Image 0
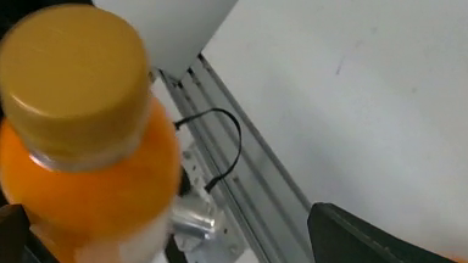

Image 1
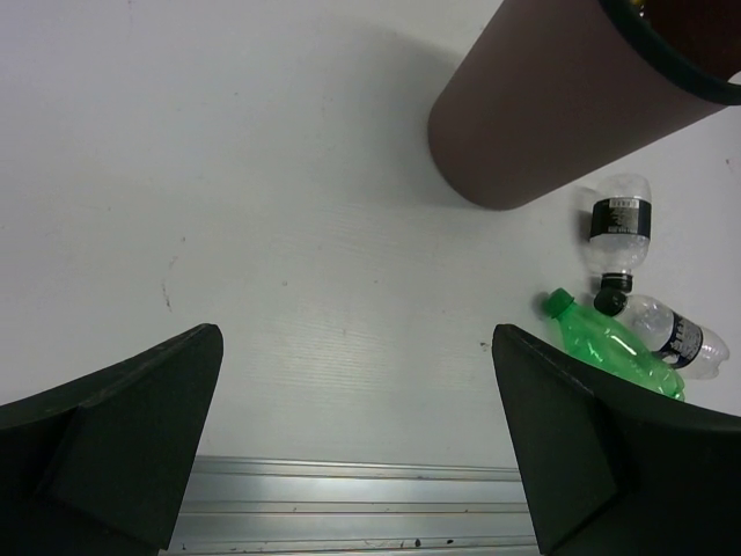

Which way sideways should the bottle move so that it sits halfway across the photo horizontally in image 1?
Left
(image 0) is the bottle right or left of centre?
Left
